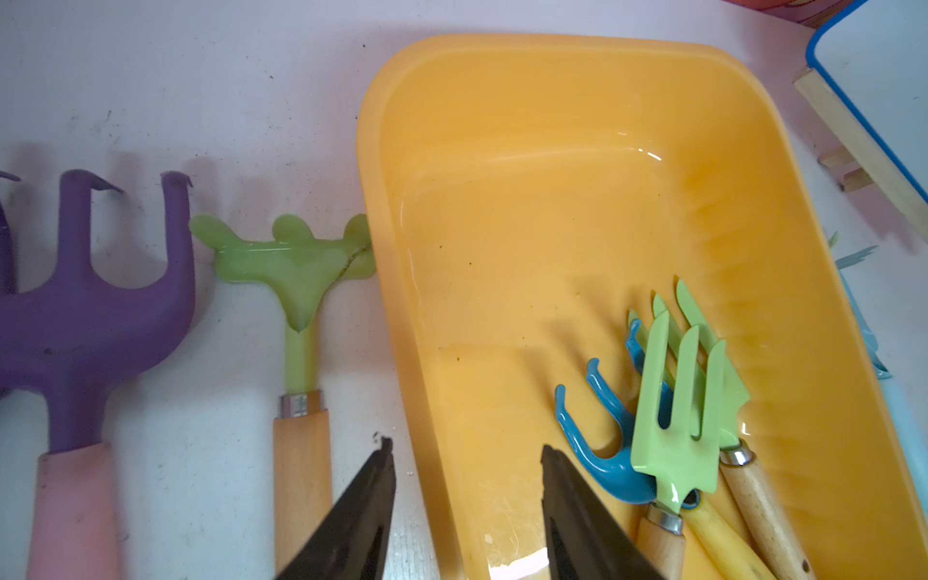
Input: To make the purple rake at (90, 311) bump the translucent green rake at (296, 271) by a sideways shove, should the shove go rightward or leftward, as the camera sees it?
Output: rightward
Input: If this photo were printed on clear film and viewed from the front, would the translucent green rake at (296, 271) be on the right or left of the purple rake at (90, 311)?
Output: right
